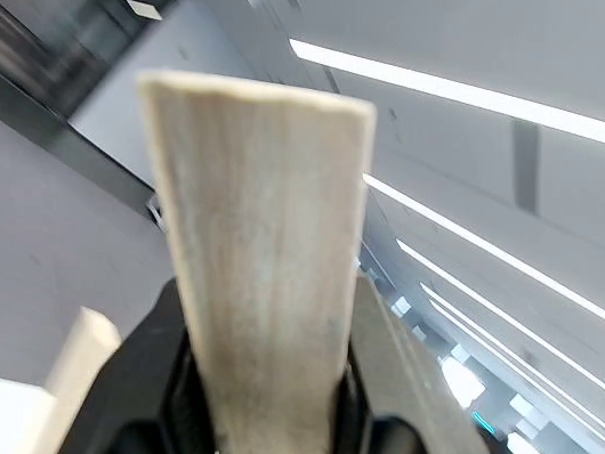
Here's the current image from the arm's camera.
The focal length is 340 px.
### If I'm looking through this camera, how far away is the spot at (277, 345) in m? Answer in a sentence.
It's roughly 0.055 m from the lens.

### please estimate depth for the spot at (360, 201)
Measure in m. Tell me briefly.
Roughly 0.051 m from the viewpoint.

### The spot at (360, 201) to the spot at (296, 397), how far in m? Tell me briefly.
Straight line: 0.036 m.

